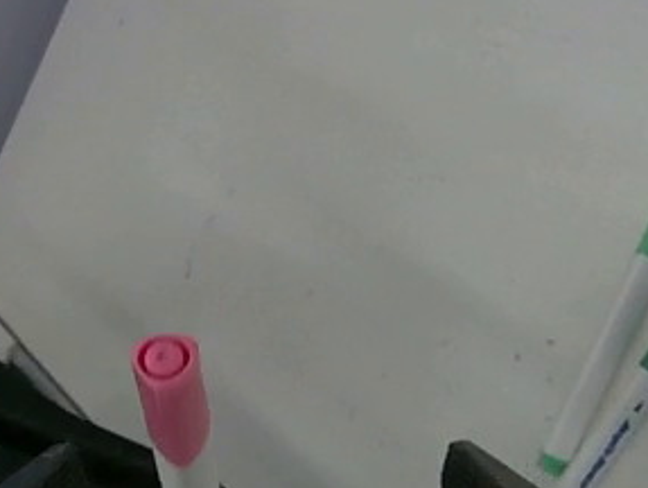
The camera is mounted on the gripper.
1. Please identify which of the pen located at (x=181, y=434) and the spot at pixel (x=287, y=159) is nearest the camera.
the pen located at (x=181, y=434)
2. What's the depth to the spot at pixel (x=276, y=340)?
about 0.47m
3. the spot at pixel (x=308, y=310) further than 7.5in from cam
yes
